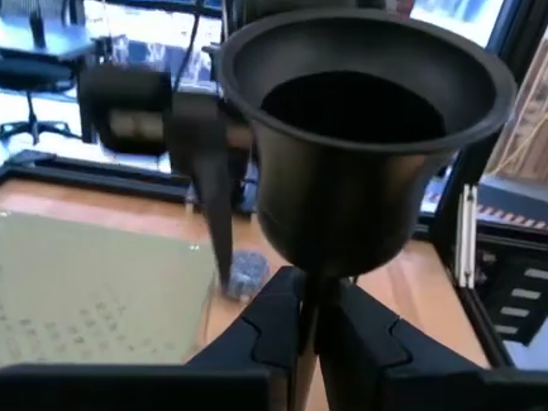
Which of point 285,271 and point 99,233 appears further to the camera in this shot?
point 99,233

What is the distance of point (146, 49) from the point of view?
3.341 metres

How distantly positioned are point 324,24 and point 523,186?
392.8 cm

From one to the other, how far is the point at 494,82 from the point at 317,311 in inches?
2.21

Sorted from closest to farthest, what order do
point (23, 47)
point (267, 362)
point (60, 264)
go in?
point (267, 362)
point (60, 264)
point (23, 47)

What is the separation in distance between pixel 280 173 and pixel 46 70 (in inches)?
111.60

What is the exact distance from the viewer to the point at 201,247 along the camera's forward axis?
36.6 centimetres

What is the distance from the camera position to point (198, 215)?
0.672 m

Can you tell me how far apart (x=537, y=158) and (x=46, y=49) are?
3.847 metres

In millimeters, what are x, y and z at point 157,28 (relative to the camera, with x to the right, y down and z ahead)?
(-938, -1421, 3281)

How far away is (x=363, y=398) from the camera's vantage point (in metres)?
0.064

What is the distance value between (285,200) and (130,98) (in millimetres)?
151

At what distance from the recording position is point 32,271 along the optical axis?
0.357 metres

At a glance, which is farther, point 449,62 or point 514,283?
point 514,283

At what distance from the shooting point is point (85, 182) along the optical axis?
690 millimetres

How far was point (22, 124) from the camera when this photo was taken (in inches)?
106.80

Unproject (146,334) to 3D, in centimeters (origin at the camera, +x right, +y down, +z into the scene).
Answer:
(-11.6, 11.7, 36.5)

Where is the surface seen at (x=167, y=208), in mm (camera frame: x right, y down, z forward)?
(-178, 5, 682)

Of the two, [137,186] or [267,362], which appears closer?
[267,362]

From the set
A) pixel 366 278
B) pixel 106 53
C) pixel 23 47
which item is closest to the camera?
pixel 366 278

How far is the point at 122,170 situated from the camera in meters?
0.739

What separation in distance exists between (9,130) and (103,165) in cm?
244.9

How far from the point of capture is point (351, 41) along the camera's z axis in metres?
0.083
